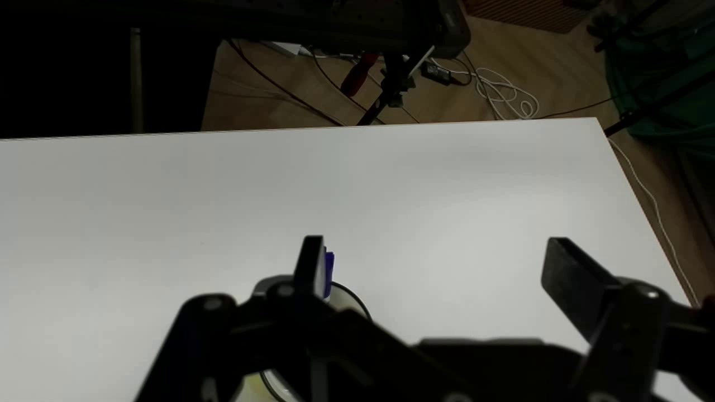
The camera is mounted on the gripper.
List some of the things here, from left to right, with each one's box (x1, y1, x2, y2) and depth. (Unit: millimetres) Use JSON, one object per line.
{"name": "red screwdriver", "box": [340, 52, 379, 97], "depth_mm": 619}
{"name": "black power adapter", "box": [421, 61, 472, 86], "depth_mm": 1757}
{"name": "white cable", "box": [431, 58, 540, 120], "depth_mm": 1999}
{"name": "green fabric", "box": [606, 17, 715, 162], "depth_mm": 2364}

